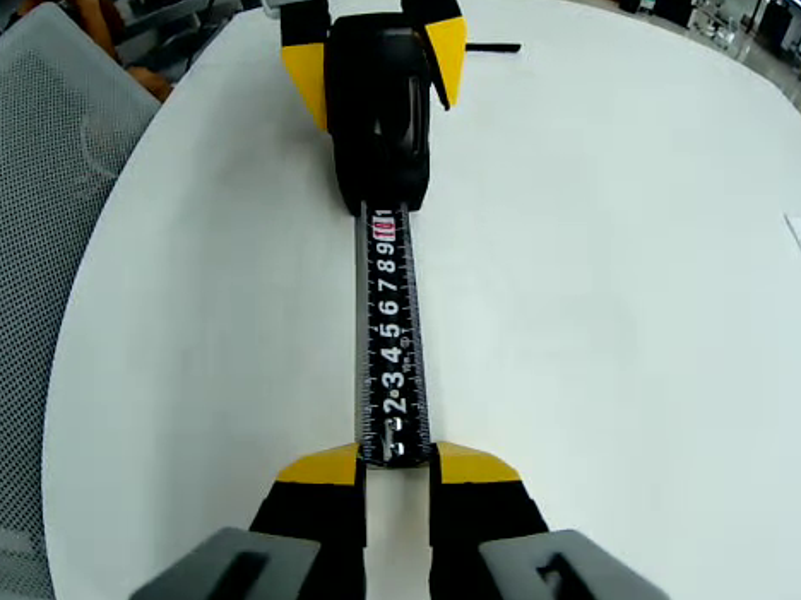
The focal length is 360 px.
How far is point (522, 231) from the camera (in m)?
0.173
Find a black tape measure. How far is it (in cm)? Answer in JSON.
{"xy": [392, 417], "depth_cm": 12.1}
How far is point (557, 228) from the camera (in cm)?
17.4
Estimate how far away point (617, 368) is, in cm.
13.6
